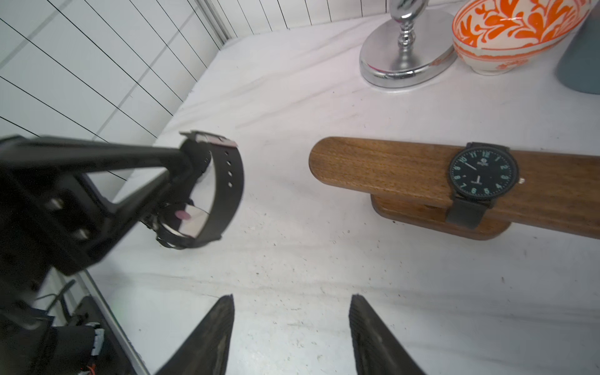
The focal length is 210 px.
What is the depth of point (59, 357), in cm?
28.0
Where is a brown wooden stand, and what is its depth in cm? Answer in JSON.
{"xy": [398, 171], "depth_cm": 19.3}
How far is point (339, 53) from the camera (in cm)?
42.8
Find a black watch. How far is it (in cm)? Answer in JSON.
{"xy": [484, 168], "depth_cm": 15.8}
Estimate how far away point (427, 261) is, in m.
0.222
